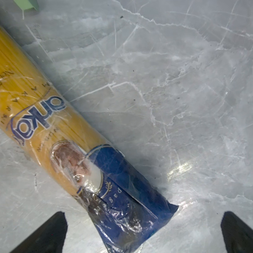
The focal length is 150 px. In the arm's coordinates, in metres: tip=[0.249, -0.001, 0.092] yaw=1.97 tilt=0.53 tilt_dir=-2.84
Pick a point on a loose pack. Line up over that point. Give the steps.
Loose pack: pixel (27, 101)
Spot straight below the gripper: (140, 192)
Gap right in the picture: about -0.103 m
Gap up in the picture: about 0.079 m
Picture right, in the arm's axes = (cos(yaw), sin(yaw)) = (cos(1.97), sin(1.97)) = (-0.389, 0.921)
Picture up, in the arm's axes = (-sin(yaw), cos(yaw)) = (-0.921, -0.389)
Move = gap right * picture right + gap up * picture up = -0.103 * (-0.389, 0.921) + 0.079 * (-0.921, -0.389) = (-0.033, -0.126) m
New position = tip + move = (0.249, -0.001) + (-0.033, -0.126) = (0.216, -0.127) m
Length of the move = sqrt((-0.033)^2 + (-0.126)^2) = 0.130 m
Lined up already (within 0.02 m)? 0.130 >= 0.02, so no
